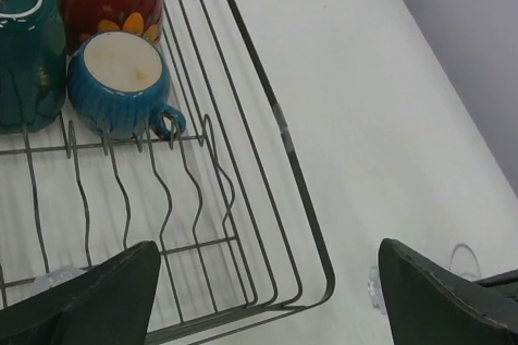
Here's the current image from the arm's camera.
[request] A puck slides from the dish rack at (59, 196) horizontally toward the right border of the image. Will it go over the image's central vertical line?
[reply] yes
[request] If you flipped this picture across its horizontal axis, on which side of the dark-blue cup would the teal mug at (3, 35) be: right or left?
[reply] left
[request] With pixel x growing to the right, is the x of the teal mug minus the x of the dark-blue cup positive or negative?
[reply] negative
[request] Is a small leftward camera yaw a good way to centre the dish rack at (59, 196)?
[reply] yes
